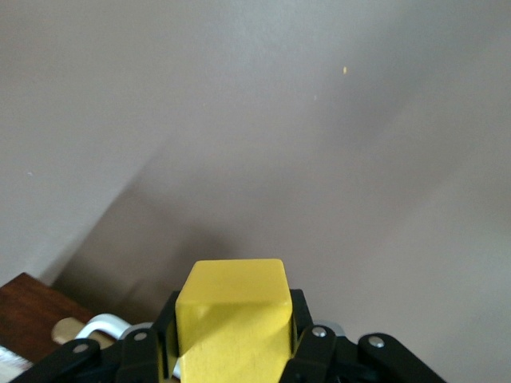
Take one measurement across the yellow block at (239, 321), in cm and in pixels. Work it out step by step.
Real size ≈ 4.9 cm
Endpoints: (176, 321), (291, 321)
Size in pixels = 291 − 176 = 115 px
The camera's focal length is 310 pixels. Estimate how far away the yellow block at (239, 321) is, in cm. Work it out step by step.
Distance = focal length × real size ÷ size in pixels = 310 × 4.9 ÷ 115 = 13.2 cm
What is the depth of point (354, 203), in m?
0.399
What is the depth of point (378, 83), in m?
0.362
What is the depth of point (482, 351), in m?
0.466
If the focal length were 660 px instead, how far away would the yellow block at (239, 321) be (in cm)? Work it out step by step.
Distance = focal length × real size ÷ size in pixels = 660 × 4.9 ÷ 115 = 28.1 cm
